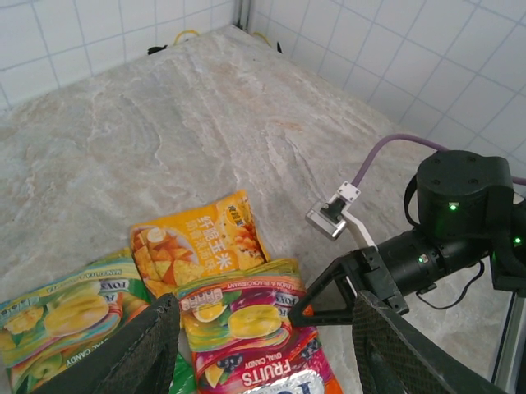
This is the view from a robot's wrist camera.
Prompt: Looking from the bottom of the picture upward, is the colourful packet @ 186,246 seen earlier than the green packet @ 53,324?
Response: no

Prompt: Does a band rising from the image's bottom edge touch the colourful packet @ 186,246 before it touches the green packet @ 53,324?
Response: no

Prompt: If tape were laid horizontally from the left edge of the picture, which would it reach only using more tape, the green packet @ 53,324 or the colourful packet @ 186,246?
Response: the colourful packet

